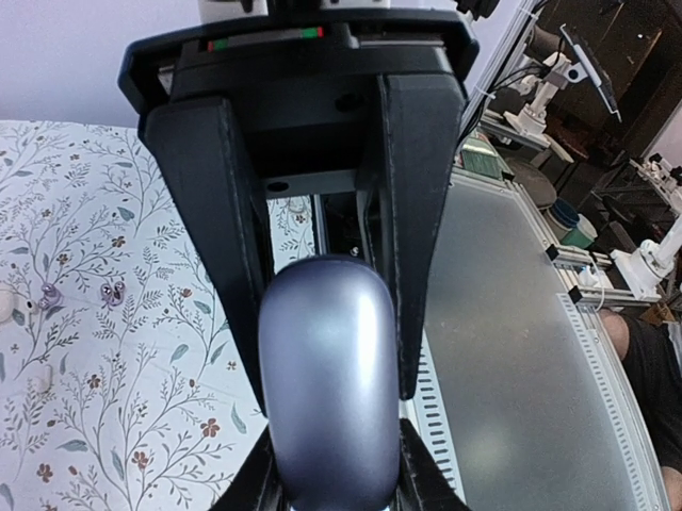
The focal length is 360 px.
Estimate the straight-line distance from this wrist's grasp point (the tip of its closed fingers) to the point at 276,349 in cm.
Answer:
4.6

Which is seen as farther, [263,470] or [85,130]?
[85,130]

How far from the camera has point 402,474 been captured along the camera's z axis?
0.069 metres

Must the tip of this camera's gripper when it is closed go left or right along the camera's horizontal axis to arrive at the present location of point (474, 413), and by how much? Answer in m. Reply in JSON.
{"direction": "right", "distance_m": 0.165}

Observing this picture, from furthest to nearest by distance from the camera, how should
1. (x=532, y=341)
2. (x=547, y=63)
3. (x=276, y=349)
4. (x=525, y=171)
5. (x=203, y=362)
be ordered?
(x=525, y=171) → (x=547, y=63) → (x=532, y=341) → (x=203, y=362) → (x=276, y=349)

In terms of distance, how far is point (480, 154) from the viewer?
2.790ft

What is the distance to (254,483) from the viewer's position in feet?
0.203

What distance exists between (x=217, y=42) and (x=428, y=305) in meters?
0.449

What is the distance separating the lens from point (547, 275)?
2.078 feet

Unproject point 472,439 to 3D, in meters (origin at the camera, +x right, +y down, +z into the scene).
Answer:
(0.156, 0.218, 0.363)

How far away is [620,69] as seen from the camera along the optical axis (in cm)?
315.0

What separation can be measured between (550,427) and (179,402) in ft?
1.517

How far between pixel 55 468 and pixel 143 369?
5.32 inches

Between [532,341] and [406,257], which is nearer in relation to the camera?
[406,257]

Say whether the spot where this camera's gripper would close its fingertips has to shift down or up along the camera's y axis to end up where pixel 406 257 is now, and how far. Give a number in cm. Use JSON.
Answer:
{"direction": "up", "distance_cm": 5.0}

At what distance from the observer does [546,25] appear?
114.31 inches

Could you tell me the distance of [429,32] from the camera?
0.287 feet

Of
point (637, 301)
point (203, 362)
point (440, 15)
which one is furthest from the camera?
point (637, 301)

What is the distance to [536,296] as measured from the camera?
0.575 m

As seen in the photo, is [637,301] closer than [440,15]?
No

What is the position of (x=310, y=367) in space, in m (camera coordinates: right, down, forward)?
(-0.005, 0.021, 0.062)

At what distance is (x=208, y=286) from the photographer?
15.60 inches

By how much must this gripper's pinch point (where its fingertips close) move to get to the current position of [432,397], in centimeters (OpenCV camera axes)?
(10.9, 11.8, 29.3)

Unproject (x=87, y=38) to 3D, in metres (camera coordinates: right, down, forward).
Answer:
(-0.426, -0.362, 0.446)

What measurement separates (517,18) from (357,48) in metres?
0.640

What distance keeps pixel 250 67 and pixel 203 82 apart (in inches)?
0.47
